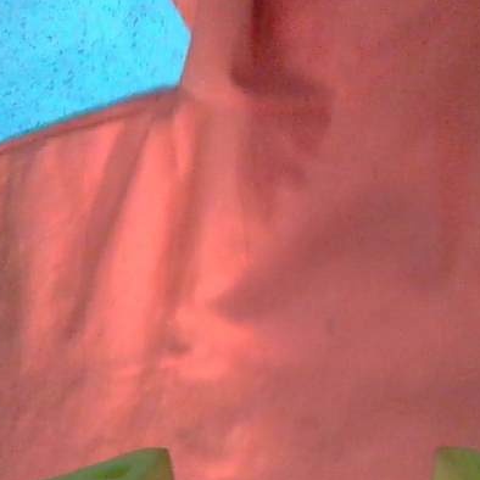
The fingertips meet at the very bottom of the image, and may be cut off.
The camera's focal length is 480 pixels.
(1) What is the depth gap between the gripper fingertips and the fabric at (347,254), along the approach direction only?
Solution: about 13.0 cm
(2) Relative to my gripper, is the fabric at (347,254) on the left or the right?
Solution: right
